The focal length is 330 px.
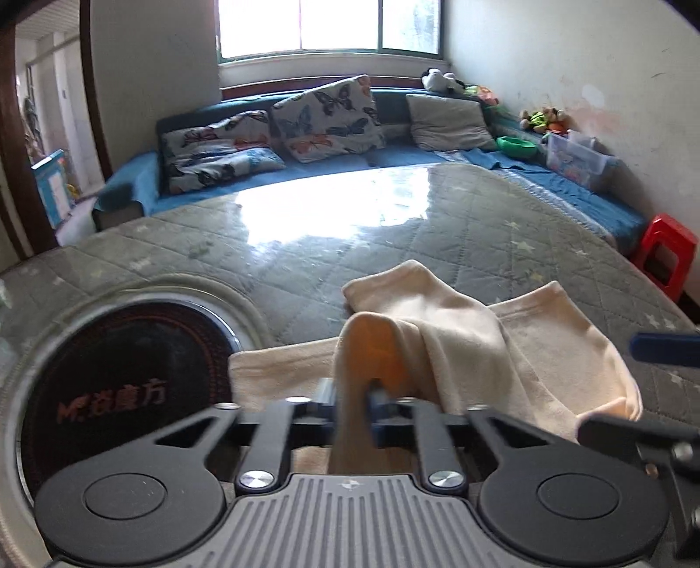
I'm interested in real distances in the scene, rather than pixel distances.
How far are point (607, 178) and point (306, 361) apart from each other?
2.021 meters

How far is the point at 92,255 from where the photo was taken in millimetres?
343

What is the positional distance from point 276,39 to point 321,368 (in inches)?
109.82

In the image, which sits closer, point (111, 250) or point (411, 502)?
point (411, 502)

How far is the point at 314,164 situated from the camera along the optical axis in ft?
5.081

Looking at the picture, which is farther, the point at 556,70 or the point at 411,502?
the point at 556,70

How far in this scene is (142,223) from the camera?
398 millimetres

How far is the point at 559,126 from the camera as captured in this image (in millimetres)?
1540

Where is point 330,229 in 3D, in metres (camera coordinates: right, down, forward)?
(-0.023, -0.088, 0.356)

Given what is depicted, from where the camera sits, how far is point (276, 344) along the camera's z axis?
0.231 meters

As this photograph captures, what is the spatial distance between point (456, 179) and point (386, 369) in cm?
44.8

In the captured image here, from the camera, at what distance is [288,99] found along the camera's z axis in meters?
1.517

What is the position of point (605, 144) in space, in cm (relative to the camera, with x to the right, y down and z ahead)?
(156.1, -99.9, 132.5)

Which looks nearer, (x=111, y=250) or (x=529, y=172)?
(x=111, y=250)

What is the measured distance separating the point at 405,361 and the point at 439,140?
6.709ft

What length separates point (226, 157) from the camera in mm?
1416

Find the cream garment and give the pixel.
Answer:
[437,323]

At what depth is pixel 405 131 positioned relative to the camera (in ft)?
6.182
